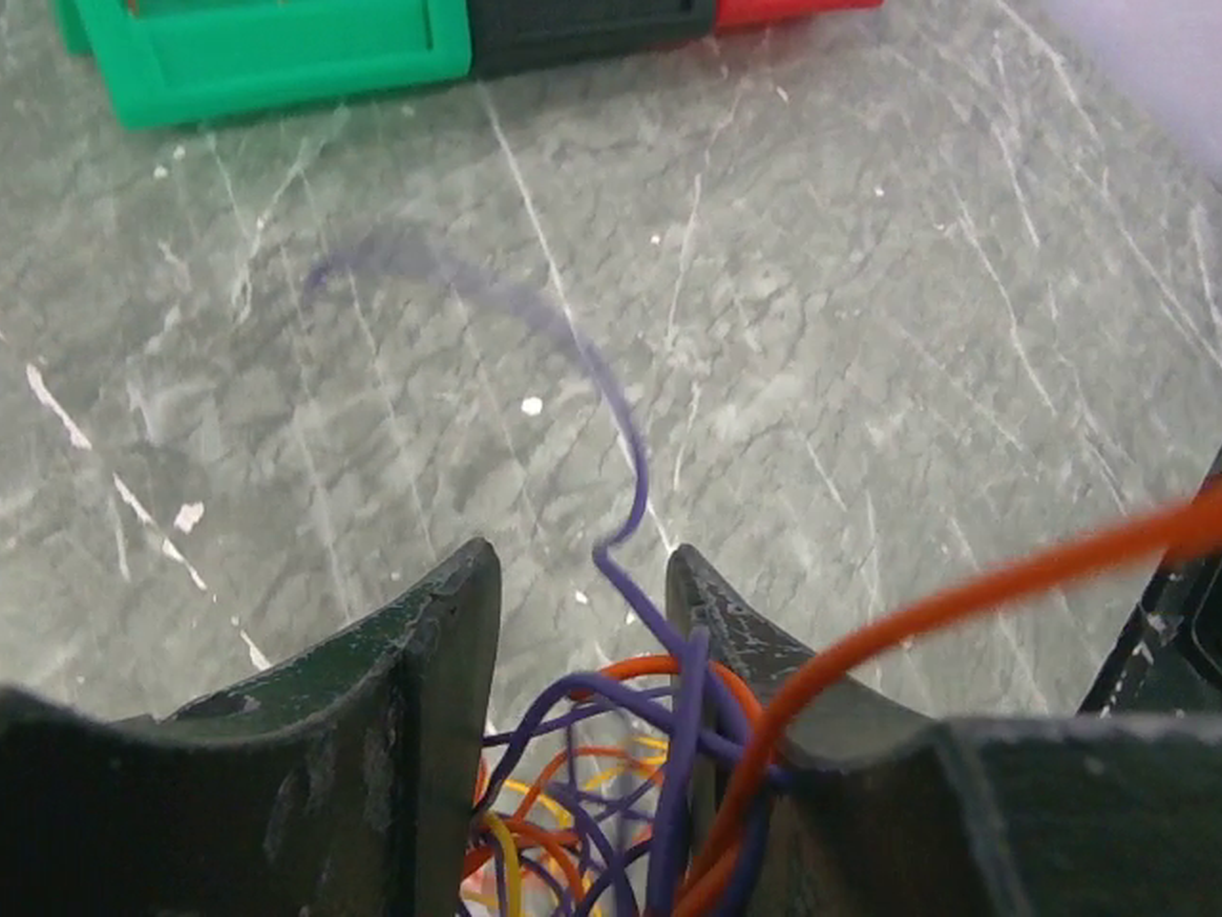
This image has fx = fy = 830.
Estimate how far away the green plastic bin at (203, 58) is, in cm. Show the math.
Actual size ≈ 11.8 cm
Opposite edges: (98, 63), (468, 63)
Size in the image = 468 - 98 = 370 px
Distance = focal length · actual size / size in the image = 830 · 11.8 / 370 = 26.5 cm
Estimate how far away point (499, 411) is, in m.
0.281
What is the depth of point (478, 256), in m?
0.303
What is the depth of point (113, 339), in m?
0.246
